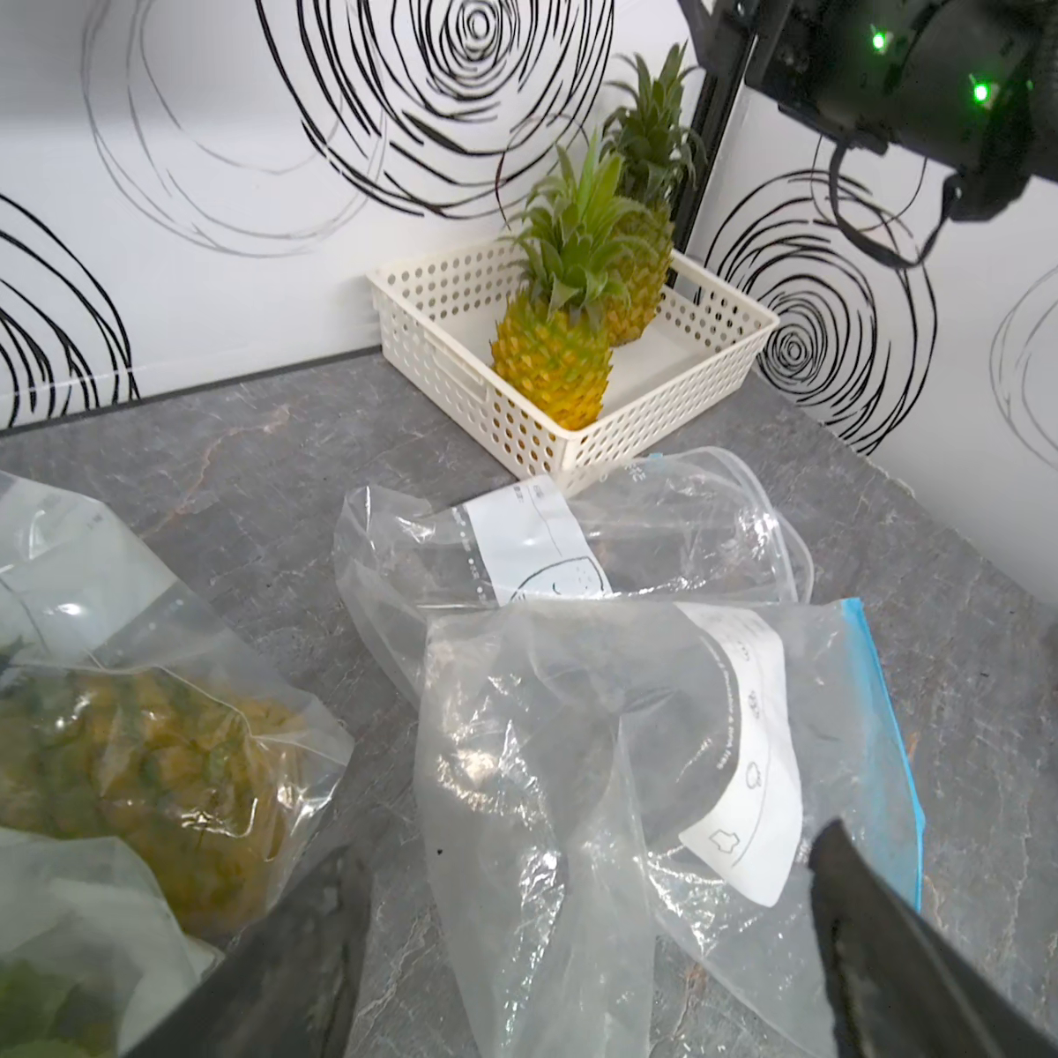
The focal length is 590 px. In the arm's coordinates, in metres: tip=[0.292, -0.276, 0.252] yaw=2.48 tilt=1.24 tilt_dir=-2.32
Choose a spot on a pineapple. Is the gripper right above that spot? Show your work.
Pineapple: at (129, 761)
Where the gripper would land: (473, 1016)
Gap right in the picture ≈ -0.139 m
Gap up in the picture ≈ 0.065 m
Picture right, in the arm's axes = (cos(yaw), sin(yaw)) = (cos(2.48), sin(2.48)) = (-0.789, 0.614)
Picture up, in the arm's axes = (-sin(yaw), cos(yaw)) = (-0.614, -0.789)
Move = gap right × picture right + gap up × picture up = -0.139 × (-0.789, 0.614) + 0.065 × (-0.614, -0.789) = (0.070, -0.137) m
Goal = tip + move = (0.292, -0.276) + (0.070, -0.137) = (0.362, -0.413) m
Length of the move = √(0.070² + (-0.137)²) = 0.154 m
Lined up (within 0.02 m)? 0.154 ≥ 0.02, so no
